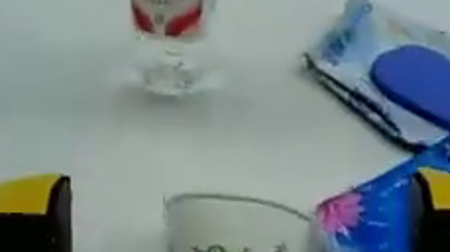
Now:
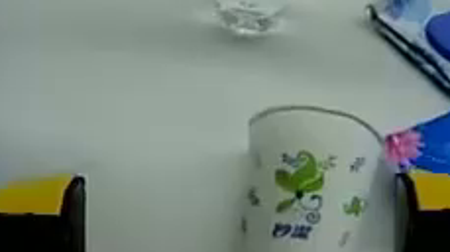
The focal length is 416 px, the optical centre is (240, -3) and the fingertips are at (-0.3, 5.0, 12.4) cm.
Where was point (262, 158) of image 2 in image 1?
[174, 248]
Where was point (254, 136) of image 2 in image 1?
[169, 221]
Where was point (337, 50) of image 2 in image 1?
[269, 104]
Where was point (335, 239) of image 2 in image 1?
out of view
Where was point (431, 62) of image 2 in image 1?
[375, 109]
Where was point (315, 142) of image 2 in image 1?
[227, 234]
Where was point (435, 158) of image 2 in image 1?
[376, 222]
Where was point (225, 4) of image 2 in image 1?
[145, 64]
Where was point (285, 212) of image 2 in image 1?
out of view
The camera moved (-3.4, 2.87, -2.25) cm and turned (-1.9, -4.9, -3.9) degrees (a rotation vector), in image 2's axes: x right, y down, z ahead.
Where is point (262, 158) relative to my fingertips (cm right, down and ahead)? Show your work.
Match in image 1: (174, 248)
Lens distortion: too large to triangulate
Estimated depth: about 19.0 cm
Right of the camera: about 1.0 cm
Down from the camera: about 7.8 cm
From the fingertips = (right, down, depth) - fingertips = (1.0, 7.8, 19.0) - (-0.3, 5.0, 12.4) = (1.3, 2.8, 6.6) cm
Is that point where the fingertips would close? no
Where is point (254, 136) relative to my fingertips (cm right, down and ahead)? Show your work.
Match in image 1: (169, 221)
Lens distortion: too large to triangulate
Estimated depth: about 20.5 cm
Right of the camera: about 0.7 cm
Down from the camera: about 7.1 cm
From the fingertips = (right, down, depth) - fingertips = (0.7, 7.1, 20.5) - (-0.3, 5.0, 12.4) = (1.0, 2.1, 8.1) cm
Is that point where the fingertips would close? no
